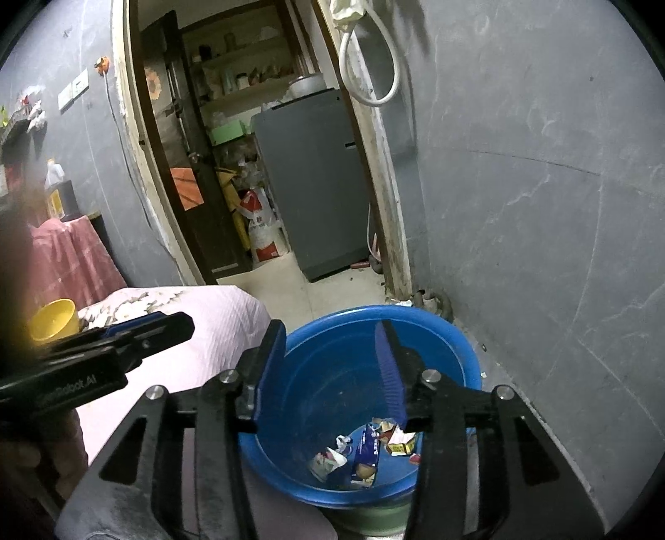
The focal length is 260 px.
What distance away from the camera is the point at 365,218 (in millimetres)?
1204

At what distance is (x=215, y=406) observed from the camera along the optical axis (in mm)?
61

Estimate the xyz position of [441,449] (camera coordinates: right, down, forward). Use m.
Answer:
(0.029, 0.047, 0.047)

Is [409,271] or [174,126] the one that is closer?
[409,271]

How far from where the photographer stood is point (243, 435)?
21.5cm

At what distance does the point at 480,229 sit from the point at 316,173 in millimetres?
747

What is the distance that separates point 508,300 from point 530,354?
152mm

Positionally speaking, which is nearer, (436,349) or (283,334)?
(283,334)

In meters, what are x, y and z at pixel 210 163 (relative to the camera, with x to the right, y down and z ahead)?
(-0.739, -0.633, 1.401)

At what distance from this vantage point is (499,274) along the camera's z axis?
1.714 ft

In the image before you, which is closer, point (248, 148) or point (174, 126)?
point (174, 126)

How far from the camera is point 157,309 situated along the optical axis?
0.334 metres

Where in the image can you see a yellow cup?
[54, 318]

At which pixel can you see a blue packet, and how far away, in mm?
(368,449), 379 mm

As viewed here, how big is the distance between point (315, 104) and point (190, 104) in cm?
88.9

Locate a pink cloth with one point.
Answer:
(71, 258)

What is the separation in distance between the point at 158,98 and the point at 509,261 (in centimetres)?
190.2

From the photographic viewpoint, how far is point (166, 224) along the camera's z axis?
69.3 centimetres

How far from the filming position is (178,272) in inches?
29.88

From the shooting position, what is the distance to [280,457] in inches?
8.91
